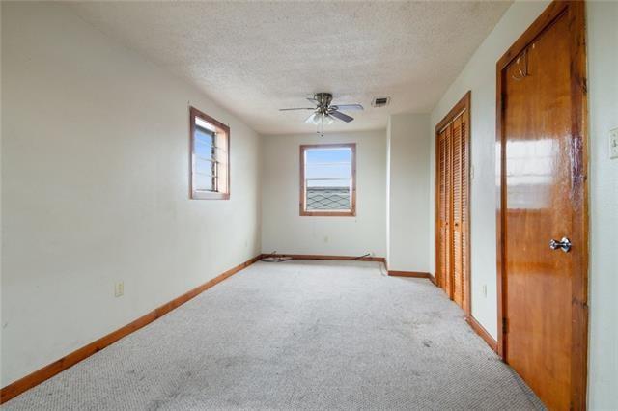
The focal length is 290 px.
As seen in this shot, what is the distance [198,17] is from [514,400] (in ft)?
10.3

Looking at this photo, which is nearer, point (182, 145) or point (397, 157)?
point (182, 145)

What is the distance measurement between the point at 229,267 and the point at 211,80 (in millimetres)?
2676

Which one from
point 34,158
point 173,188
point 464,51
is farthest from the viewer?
point 173,188

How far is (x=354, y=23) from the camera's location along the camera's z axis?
2170 millimetres

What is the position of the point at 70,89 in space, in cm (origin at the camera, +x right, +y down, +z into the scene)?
(-165, -81, 203)

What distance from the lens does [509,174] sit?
1.96 m

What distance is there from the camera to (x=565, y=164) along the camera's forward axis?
140 centimetres

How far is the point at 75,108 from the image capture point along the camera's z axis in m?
2.06

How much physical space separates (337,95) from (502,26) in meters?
1.89

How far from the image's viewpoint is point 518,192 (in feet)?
6.09

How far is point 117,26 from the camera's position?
222cm

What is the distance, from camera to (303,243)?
19.5ft

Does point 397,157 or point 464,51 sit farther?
point 397,157

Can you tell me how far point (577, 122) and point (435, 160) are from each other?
286 cm

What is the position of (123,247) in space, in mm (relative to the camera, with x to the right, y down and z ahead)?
(-1550, 350, 2447)

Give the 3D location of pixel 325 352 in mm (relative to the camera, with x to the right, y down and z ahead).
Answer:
(124, 1080, 2152)

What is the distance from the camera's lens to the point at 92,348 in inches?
84.2

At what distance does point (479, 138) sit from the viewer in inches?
97.7

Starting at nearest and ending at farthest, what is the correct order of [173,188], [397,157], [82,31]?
[82,31]
[173,188]
[397,157]

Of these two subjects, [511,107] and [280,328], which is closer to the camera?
[511,107]

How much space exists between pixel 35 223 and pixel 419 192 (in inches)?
168

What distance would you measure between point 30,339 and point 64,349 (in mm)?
250
